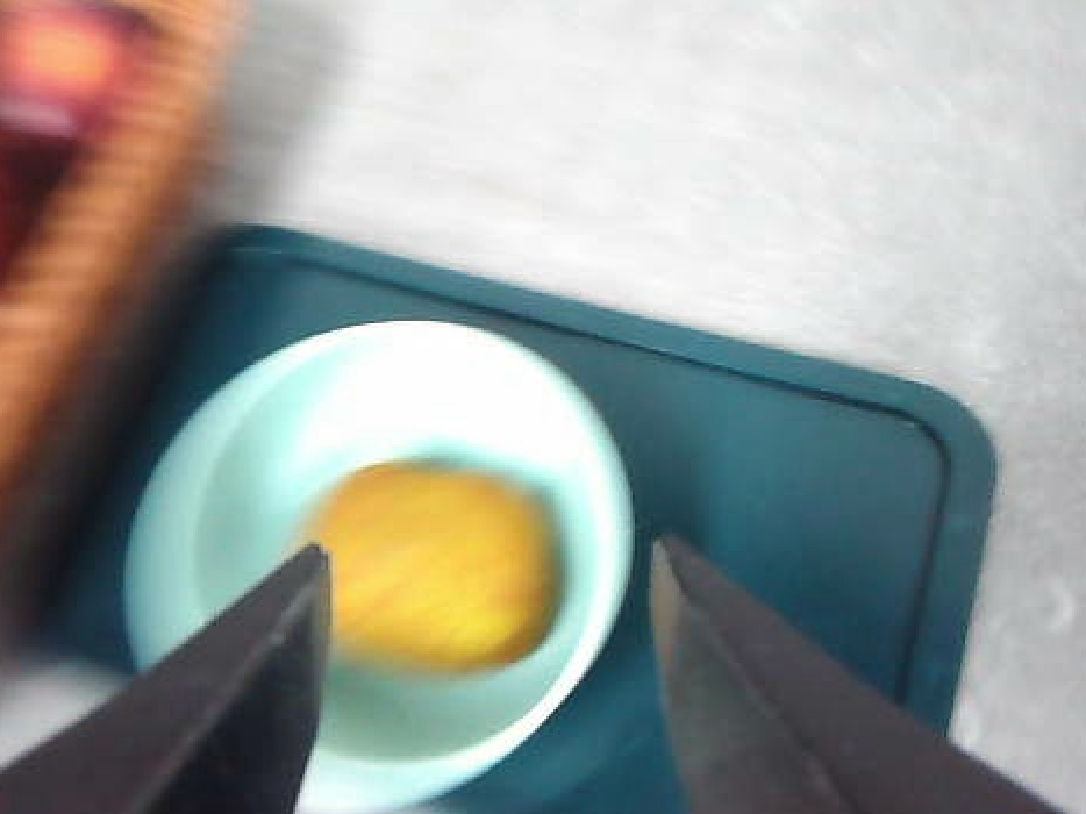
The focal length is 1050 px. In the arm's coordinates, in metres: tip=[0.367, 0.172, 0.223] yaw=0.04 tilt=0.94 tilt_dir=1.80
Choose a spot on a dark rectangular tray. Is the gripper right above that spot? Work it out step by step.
Dark rectangular tray: pixel (831, 484)
Going straight down, the gripper lands at: (657, 797)
Error right in the picture ≈ 0.057 m
Error up in the picture ≈ 0.081 m
Picture right, in the arm's axes = (cos(yaw), sin(yaw)) = (cos(0.04), sin(0.04)) = (0.999, 0.040)
Picture up, in the arm's axes = (-sin(yaw), cos(yaw)) = (-0.040, 0.999)
Move = error right * picture right + error up * picture up = 0.057 * (0.999, 0.040) + 0.081 * (-0.040, 0.999) = (0.054, 0.083) m
New position = tip + move = (0.367, 0.172) + (0.054, 0.083) = (0.421, 0.255) m
Length of the move = sqrt(0.054^2 + 0.083^2) = 0.099 m
Lined up (within 0.02 m)? 0.099 >= 0.02, so no
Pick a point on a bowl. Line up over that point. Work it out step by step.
Bowl: pixel (352, 398)
Going straight down, the gripper lands at: (657, 797)
Error right in the picture ≈ -0.078 m
Error up in the picture ≈ 0.104 m
Picture right, in the arm's axes = (cos(yaw), sin(yaw)) = (cos(0.04), sin(0.04)) = (0.999, 0.040)
Picture up, in the arm's axes = (-sin(yaw), cos(yaw)) = (-0.040, 0.999)
Move = error right * picture right + error up * picture up = -0.078 * (0.999, 0.040) + 0.104 * (-0.040, 0.999) = (-0.082, 0.101) m
New position = tip + move = (0.367, 0.172) + (-0.082, 0.101) = (0.285, 0.273) m
Length of the move = sqrt((-0.082)^2 + 0.101^2) = 0.130 m
Lined up before the move (within 0.02 m)? 0.130 >= 0.02, so no
